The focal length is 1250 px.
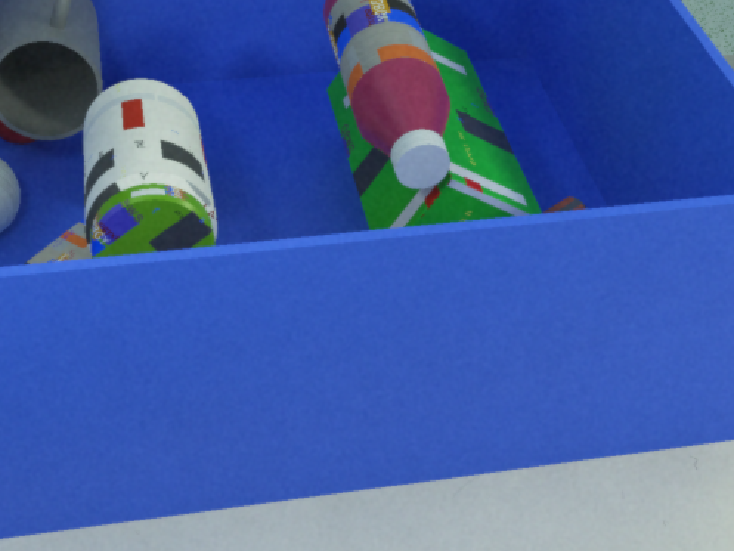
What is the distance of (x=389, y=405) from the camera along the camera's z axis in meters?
0.61

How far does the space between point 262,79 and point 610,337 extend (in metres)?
0.42

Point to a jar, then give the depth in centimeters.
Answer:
(145, 173), 62.0 centimeters

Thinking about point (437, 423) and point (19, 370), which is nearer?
point (19, 370)

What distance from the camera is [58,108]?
0.82 meters

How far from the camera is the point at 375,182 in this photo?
0.76 metres

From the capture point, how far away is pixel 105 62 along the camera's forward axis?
0.91 meters

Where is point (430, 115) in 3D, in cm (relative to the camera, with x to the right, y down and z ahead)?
(3.4, -8.6, 67.9)

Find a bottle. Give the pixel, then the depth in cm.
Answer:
[390, 74], 68.6 cm

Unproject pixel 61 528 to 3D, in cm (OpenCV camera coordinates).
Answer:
(-15.3, 12.6, 62.5)

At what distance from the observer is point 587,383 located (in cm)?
63.0

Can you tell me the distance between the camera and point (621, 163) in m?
0.80

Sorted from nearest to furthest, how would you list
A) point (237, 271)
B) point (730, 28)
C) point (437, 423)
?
point (237, 271), point (437, 423), point (730, 28)

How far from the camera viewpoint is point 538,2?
0.93 meters

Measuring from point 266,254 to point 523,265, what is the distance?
0.12 meters

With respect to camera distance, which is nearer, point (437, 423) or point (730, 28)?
point (437, 423)

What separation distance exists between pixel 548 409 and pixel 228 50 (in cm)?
41.2

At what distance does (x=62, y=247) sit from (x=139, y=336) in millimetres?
148

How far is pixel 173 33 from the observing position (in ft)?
2.95
